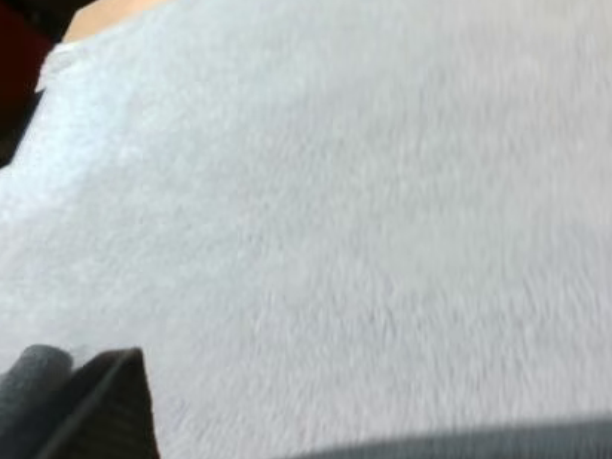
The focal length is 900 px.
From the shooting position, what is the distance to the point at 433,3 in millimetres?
389

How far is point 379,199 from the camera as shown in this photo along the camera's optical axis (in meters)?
0.354

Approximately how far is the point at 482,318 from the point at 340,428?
0.209ft

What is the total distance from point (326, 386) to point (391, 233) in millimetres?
62

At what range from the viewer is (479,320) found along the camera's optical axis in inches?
11.49

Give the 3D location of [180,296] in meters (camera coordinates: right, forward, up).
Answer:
(-0.058, 0.424, -0.031)

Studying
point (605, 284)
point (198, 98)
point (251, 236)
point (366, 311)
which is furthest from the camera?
point (198, 98)

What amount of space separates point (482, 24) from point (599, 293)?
0.139 metres

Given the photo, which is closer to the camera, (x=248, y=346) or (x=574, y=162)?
(x=574, y=162)

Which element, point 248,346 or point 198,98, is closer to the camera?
point 248,346

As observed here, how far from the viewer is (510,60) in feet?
1.106

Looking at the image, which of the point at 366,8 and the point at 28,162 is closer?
the point at 366,8

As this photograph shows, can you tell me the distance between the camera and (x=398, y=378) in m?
0.305

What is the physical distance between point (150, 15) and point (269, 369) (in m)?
0.338

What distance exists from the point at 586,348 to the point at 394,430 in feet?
0.232

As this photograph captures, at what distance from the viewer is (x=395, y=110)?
37.3cm

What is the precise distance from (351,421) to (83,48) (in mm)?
451

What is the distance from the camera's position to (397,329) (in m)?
0.316

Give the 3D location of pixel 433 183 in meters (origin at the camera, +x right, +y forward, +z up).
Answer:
(0.048, 0.337, 0.017)

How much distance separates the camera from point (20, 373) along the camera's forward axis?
1.468 ft

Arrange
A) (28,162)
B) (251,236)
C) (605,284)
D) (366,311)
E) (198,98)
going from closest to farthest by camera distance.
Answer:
(605,284) < (366,311) < (251,236) < (198,98) < (28,162)

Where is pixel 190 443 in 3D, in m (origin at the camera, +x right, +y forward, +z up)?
(-0.046, 0.367, -0.086)

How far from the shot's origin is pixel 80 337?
0.472 m
